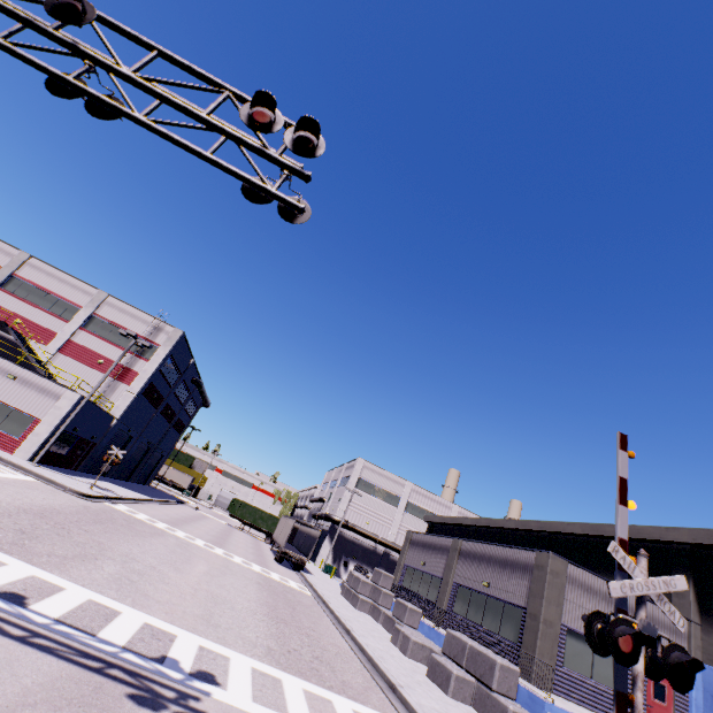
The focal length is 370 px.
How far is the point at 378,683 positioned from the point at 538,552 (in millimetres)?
9612

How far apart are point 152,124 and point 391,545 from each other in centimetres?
5228

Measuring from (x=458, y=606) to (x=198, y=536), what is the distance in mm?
18774

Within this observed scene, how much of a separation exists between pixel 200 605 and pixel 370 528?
1669 inches

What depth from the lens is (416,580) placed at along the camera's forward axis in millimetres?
27050

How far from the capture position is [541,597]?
16.0 meters

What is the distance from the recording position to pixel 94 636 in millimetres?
7212

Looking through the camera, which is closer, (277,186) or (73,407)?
(277,186)

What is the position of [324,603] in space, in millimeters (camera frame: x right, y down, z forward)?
(-1915, 15141, 22456)

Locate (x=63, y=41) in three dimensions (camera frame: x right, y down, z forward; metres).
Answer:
(-4.77, -5.13, 6.10)

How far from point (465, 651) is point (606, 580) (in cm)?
751

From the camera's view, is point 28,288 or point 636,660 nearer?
point 636,660

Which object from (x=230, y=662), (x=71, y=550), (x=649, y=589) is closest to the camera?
(x=649, y=589)

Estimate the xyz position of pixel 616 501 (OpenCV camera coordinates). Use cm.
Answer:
(557, 312, 778)

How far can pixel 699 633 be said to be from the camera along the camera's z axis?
56.3ft

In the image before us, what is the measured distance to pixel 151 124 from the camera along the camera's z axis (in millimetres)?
6896

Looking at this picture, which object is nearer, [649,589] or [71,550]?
[649,589]

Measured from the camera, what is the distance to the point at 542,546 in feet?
91.0

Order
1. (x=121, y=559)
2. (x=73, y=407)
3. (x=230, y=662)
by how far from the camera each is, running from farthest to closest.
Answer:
1. (x=73, y=407)
2. (x=121, y=559)
3. (x=230, y=662)

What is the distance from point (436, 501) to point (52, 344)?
164ft

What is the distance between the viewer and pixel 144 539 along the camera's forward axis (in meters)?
17.8

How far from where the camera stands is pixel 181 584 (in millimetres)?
13255

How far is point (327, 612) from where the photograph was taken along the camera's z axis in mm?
20350
